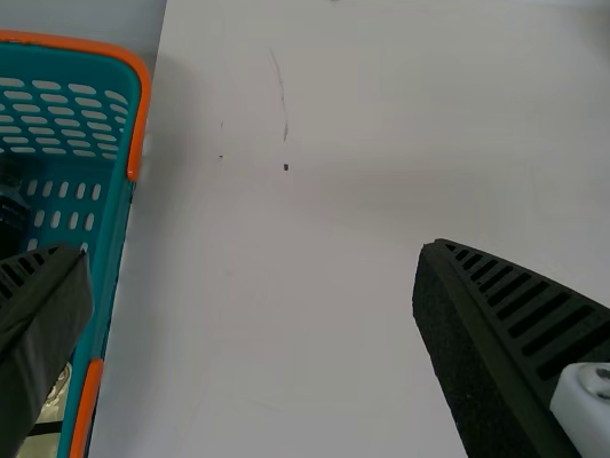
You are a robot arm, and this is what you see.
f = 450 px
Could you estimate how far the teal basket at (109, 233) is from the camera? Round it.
Roughly 29 centimeters from the viewpoint.
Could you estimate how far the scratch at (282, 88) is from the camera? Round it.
Roughly 42 centimeters from the viewpoint.
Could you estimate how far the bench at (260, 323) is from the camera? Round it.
Roughly 35 centimeters from the viewpoint.
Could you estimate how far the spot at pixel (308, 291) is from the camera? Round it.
Roughly 36 centimeters from the viewpoint.
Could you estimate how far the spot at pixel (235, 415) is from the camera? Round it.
Roughly 33 centimeters from the viewpoint.
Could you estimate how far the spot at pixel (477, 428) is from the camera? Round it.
Roughly 8 centimeters from the viewpoint.
